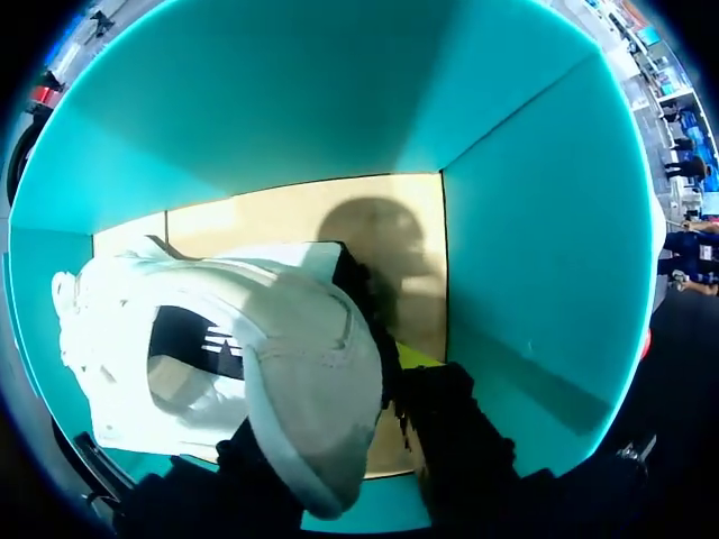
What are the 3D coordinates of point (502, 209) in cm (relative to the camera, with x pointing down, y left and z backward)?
(-2.2, -6.1, -8.9)

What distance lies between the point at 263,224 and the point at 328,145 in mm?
74

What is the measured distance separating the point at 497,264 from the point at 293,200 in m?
0.122

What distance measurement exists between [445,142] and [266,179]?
9.8 centimetres

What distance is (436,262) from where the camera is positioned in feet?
0.506

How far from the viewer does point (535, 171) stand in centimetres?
6.4

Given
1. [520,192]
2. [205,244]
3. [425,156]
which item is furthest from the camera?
[205,244]

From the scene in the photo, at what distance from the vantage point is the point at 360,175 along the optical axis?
14.2 cm

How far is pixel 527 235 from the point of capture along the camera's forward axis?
0.075 m

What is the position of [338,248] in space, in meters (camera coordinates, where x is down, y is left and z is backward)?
(-0.006, 0.013, -0.138)

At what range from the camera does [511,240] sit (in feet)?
0.280

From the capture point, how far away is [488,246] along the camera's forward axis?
0.343ft

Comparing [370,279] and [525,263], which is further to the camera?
[370,279]

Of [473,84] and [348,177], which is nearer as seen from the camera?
[473,84]

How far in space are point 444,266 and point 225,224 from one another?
0.500 feet

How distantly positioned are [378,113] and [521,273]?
8.2 centimetres

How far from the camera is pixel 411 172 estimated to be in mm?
144

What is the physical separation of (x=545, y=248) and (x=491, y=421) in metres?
0.097

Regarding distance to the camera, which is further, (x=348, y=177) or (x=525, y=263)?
(x=348, y=177)

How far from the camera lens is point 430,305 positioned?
0.513 ft

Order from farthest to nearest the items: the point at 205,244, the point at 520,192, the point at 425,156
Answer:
the point at 205,244 > the point at 425,156 > the point at 520,192

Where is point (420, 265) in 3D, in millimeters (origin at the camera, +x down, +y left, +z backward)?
(4, -39, -153)

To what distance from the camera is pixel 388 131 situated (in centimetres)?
8.8
